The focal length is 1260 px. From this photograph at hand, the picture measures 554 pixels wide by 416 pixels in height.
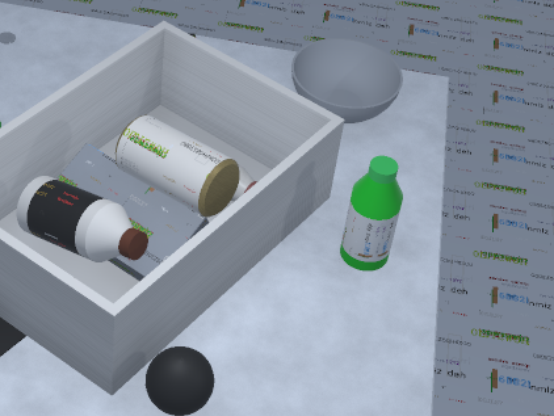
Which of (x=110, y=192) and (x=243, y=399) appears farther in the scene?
(x=110, y=192)

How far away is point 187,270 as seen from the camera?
4.045ft

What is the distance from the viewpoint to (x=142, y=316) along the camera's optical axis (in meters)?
1.199

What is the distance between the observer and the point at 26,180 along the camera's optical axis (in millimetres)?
1384

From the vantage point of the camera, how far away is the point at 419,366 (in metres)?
1.303

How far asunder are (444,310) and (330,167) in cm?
110.2

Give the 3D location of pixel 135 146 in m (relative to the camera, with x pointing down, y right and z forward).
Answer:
(-0.064, -0.147, 1.302)

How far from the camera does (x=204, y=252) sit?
124.5 centimetres

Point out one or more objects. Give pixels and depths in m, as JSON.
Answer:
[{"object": "bottle", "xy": [79, 221], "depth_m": 1.247}, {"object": "bowl", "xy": [347, 78], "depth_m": 1.618}, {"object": "ball", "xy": [180, 381], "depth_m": 1.181}]

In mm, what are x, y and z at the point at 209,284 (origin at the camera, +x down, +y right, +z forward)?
(79, -70, 1296)

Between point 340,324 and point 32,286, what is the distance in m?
0.330

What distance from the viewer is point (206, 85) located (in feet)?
4.848

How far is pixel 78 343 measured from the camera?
1216 mm

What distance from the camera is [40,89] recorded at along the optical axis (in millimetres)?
1552

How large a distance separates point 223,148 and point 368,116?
0.595 feet

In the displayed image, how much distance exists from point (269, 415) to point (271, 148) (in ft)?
1.172
